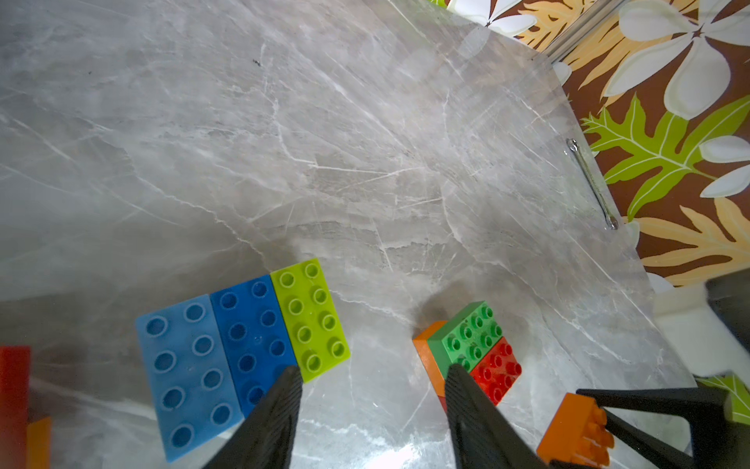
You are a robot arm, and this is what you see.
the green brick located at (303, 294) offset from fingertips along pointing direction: 68 mm.
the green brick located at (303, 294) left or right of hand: Left.
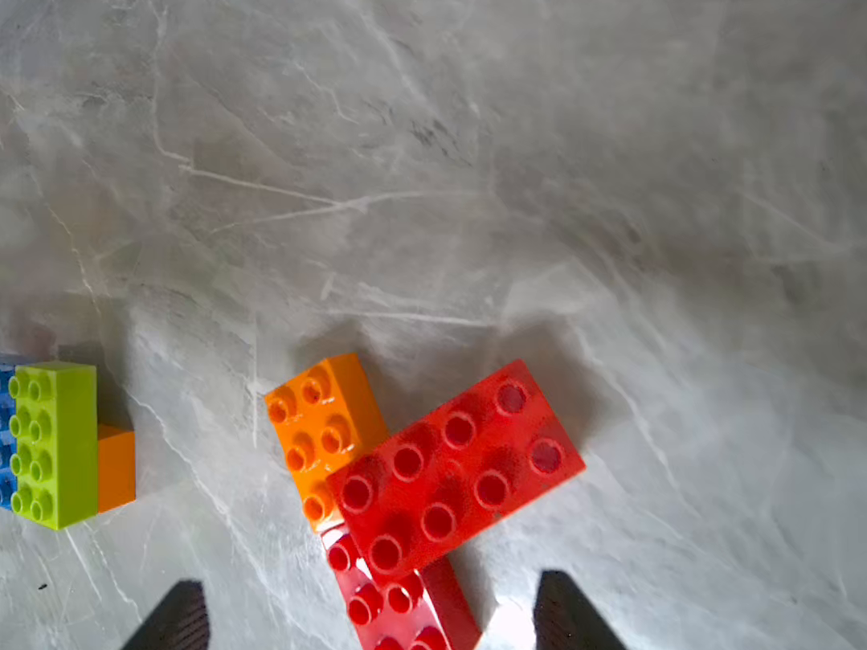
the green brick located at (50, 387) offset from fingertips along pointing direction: 128 mm.
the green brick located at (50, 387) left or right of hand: Left.
